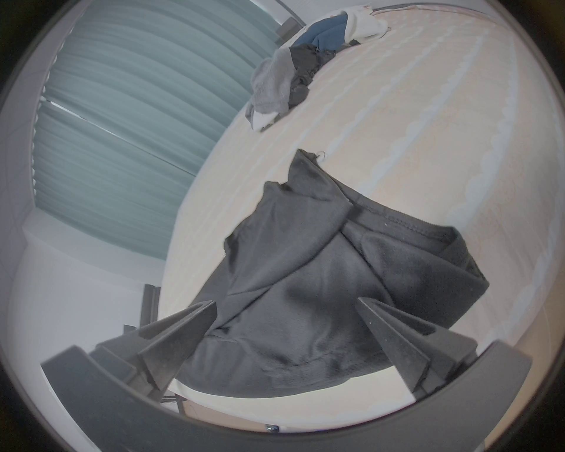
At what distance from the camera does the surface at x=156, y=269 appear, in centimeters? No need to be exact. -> Approx. 197 centimetres
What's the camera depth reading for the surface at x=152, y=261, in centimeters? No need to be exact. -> Approx. 200 centimetres
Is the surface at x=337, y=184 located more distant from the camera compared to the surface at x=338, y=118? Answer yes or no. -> No
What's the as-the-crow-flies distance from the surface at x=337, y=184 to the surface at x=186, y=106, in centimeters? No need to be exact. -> Approx. 163 centimetres
